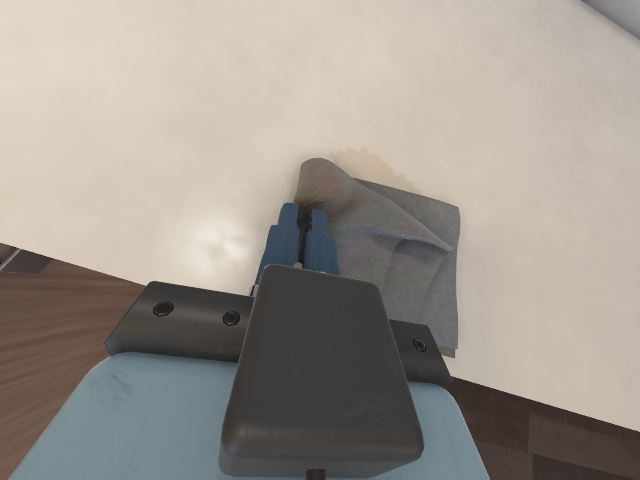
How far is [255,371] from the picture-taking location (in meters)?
0.036

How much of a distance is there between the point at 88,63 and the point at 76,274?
0.884 ft

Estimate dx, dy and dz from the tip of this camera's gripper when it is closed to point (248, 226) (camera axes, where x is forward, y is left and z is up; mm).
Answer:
(5, 38, -2)

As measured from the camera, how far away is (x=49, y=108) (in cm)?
14.8

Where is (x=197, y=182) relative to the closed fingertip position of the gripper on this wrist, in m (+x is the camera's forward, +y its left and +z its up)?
(0.003, 0.074, 0.029)

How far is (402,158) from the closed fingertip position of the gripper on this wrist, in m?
0.123

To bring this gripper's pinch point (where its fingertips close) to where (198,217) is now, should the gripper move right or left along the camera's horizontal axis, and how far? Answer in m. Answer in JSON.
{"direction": "left", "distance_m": 0.070}

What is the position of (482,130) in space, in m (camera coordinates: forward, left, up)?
(0.246, -0.178, 0.120)

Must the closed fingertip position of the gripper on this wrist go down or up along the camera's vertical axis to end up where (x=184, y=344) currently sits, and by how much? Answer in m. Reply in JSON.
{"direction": "down", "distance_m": 0.037}

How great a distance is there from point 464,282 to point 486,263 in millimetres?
33

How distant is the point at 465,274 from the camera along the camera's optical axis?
198 mm

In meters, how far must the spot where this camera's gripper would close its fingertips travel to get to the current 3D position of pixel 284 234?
0.042

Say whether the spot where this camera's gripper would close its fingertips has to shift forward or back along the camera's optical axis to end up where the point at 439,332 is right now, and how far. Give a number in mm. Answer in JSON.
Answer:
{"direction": "forward", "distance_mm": 19}

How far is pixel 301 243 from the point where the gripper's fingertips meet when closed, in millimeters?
15

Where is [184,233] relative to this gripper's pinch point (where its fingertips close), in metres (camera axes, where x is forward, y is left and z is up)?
(-0.007, 0.077, -0.007)

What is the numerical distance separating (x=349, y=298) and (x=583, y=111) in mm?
470

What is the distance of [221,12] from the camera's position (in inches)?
7.81

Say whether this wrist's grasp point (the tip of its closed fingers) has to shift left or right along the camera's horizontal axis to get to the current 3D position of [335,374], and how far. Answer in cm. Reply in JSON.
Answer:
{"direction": "right", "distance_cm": 1.6}

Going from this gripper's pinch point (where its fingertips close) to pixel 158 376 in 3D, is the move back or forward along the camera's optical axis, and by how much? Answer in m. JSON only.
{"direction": "back", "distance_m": 0.109}

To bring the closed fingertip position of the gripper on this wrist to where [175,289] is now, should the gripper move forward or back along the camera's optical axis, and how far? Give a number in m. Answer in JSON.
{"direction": "back", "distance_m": 0.091}
